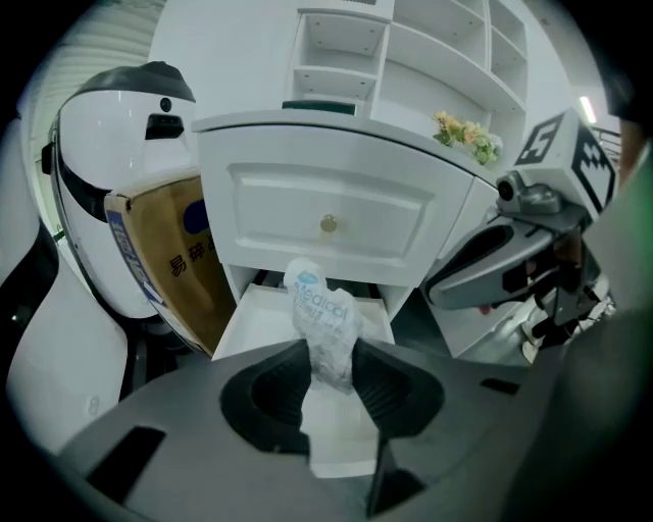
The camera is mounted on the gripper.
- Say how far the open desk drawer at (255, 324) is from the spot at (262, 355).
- Roughly 36.3 centimetres.
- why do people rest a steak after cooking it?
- Resting helps the meat keep its juices when it's cut.
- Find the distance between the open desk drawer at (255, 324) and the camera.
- Roughly 36.8 centimetres.
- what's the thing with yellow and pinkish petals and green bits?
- It's a bunch of flowers.
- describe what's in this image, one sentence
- A black-jawed gripper holds a clear plastic bag with blue print over an open white drawer, with white furniture behind and another gripper device on the right.
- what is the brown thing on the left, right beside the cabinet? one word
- Box
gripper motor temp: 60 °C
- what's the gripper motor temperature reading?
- The gripper motor is at 60 °C.
